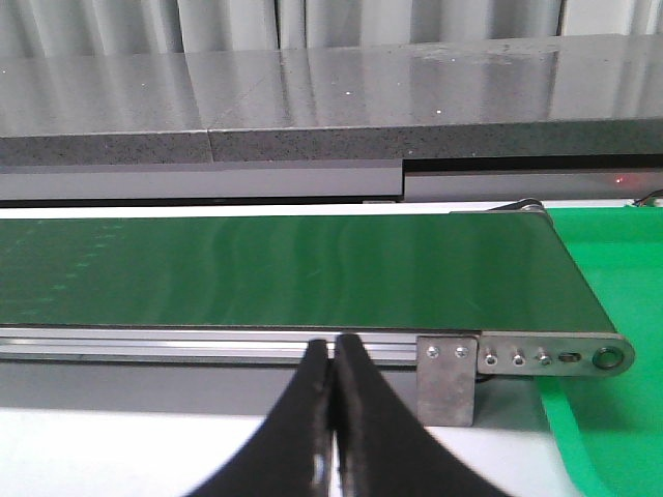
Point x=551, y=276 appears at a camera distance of 32.9 cm.
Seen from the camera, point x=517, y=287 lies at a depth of 32.0 cm.
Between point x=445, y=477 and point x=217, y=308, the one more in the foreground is point x=445, y=477.
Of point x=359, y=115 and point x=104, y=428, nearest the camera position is point x=104, y=428.
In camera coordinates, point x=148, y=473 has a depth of 30.0 cm.
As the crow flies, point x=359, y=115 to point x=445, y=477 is 56.6 cm.
